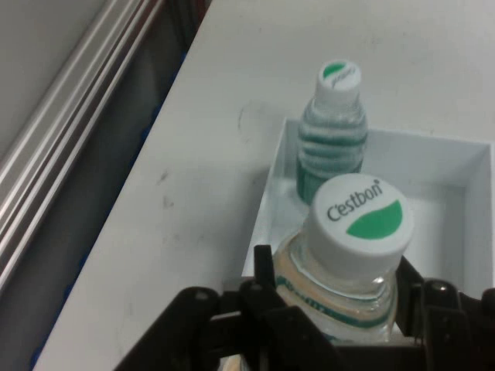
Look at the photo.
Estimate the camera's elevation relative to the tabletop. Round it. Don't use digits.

Forty-four centimetres

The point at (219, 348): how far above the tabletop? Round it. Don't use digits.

Thirty-one centimetres

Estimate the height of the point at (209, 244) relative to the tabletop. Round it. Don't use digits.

Zero centimetres

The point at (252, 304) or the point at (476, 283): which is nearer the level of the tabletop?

The point at (476, 283)

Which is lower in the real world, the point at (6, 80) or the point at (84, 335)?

The point at (84, 335)

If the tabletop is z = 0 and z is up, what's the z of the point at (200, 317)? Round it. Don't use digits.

Thirty-two centimetres

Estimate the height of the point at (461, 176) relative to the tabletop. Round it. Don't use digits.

Two centimetres

